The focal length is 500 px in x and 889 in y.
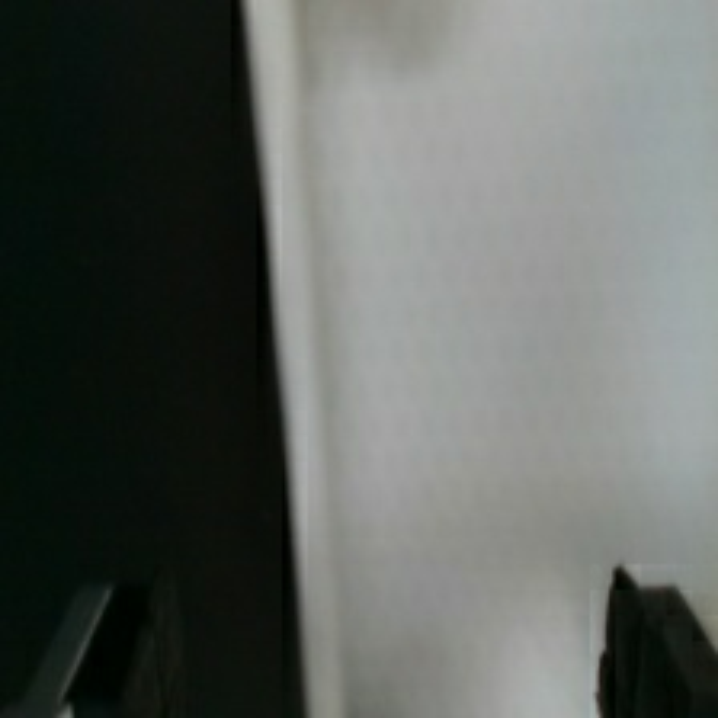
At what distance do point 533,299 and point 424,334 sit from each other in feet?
0.100

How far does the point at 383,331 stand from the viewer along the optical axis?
14.2cm

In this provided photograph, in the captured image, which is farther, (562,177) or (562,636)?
(562,636)

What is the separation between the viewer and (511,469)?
0.490ft

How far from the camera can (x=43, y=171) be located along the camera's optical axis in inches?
5.35

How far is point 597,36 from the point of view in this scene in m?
0.129

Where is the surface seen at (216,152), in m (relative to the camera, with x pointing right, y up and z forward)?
(-0.039, 0.030, 0.135)

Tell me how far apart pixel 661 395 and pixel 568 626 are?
0.047 meters

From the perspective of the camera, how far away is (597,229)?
0.451 ft

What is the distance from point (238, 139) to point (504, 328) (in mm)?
78

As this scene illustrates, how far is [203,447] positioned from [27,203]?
0.059m

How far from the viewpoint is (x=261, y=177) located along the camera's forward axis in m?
0.136

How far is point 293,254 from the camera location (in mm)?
139

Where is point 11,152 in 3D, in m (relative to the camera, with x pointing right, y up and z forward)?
(-0.094, 0.030, 0.135)

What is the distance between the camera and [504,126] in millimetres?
133

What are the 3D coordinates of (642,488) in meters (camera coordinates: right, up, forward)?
(0.082, -0.022, 0.149)

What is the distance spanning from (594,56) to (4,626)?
19.6 cm

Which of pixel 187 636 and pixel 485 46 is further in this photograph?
pixel 187 636

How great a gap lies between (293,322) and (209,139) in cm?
3.5

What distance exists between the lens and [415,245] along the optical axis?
5.45 inches
